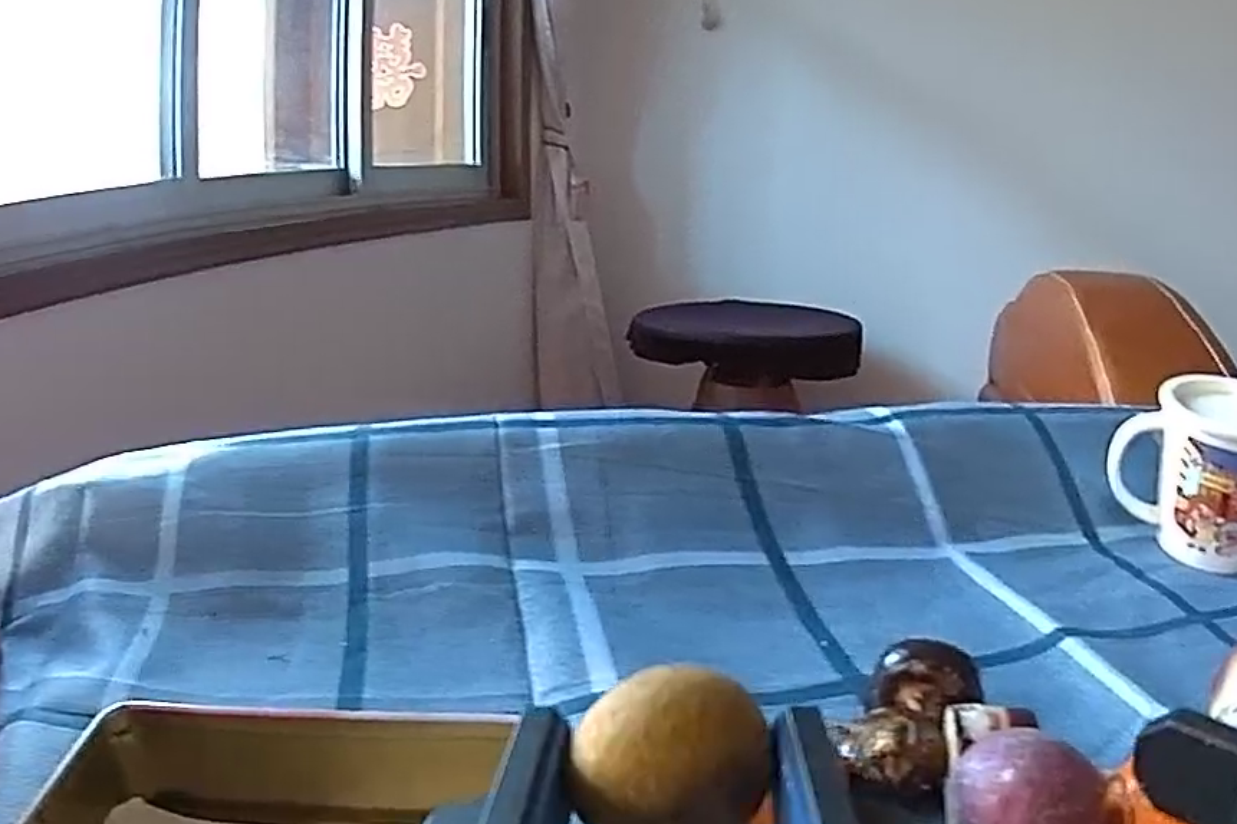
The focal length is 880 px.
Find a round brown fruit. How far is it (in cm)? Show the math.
Position in the image: (674, 761)
Opposite edges: (569, 767), (769, 745)
Span in the image = sqrt((769 - 569)^2 + (767 - 745)^2) = 201 px
True span ≈ 2.6 cm
Depth = focal length * true span / span in the image = 880 * 2.6 / 201 = 11.4 cm
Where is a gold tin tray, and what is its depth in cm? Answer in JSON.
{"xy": [210, 761], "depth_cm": 24.8}
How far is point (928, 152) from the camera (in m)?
2.277
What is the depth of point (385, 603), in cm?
38.4
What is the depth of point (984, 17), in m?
2.087
